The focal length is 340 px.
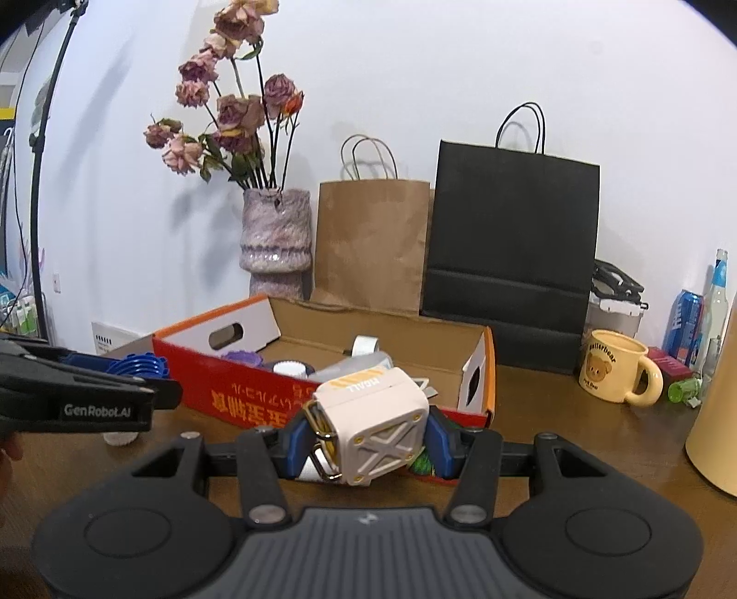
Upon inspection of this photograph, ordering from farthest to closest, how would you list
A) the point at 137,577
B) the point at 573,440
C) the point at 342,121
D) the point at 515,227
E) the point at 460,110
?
the point at 342,121 → the point at 460,110 → the point at 515,227 → the point at 573,440 → the point at 137,577

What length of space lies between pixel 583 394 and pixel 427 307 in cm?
26.8

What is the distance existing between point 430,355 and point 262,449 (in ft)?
1.276

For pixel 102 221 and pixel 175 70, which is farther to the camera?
pixel 102 221

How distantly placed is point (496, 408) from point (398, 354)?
15.8 cm

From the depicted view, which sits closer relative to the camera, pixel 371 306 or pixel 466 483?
pixel 466 483

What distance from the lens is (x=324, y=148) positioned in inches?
23.65

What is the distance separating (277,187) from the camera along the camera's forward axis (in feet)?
1.736

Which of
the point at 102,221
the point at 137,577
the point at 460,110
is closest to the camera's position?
the point at 137,577

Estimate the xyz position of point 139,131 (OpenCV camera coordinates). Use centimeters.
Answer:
(-68.4, -59.7, 70.9)

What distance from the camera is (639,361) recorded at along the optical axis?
1.162 feet

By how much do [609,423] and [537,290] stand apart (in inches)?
8.61

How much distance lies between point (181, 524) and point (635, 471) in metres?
0.371

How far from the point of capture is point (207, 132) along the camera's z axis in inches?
25.72

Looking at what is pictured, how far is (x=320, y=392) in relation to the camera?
131 mm

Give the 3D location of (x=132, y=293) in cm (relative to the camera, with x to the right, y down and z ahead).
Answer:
(-74.1, -12.2, 87.5)

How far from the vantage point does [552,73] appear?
1.413 ft

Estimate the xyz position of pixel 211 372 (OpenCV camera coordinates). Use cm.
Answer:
(-14.4, 3.7, 28.5)

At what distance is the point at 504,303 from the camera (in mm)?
479

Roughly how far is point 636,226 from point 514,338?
34.5 cm

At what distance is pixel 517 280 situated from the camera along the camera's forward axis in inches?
18.34

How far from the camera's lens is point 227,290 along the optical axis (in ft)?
2.485

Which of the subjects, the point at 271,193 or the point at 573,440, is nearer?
the point at 573,440
